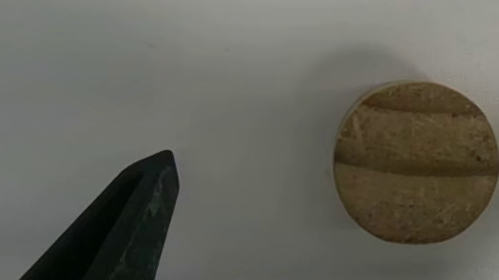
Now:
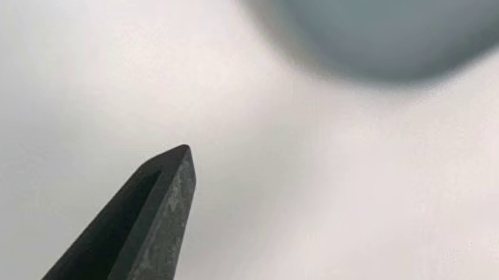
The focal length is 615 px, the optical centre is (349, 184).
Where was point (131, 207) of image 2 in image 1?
on the gripper
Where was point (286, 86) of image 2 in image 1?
out of view
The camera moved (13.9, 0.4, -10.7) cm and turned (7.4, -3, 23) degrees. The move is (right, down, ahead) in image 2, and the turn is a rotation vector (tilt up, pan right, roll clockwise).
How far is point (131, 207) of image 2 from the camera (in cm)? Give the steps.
In image 1: it moves with the camera, so can't triangulate
Depth ~ 10.4 cm
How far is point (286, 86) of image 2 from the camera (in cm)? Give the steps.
In image 1: out of view, so can't triangulate
Depth ~ 24.6 cm
